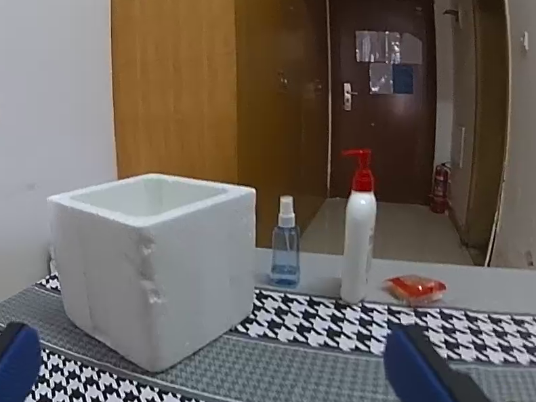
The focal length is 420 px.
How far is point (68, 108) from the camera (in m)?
1.551
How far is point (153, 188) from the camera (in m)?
0.548
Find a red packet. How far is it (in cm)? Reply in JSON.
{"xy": [414, 285], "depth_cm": 51.1}
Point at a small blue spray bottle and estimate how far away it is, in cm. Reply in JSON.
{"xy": [285, 251], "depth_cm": 57.9}
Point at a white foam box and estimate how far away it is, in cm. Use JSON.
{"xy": [154, 265], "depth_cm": 36.8}
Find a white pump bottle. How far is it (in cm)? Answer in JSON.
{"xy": [357, 236], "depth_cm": 50.0}
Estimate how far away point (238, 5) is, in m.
1.516
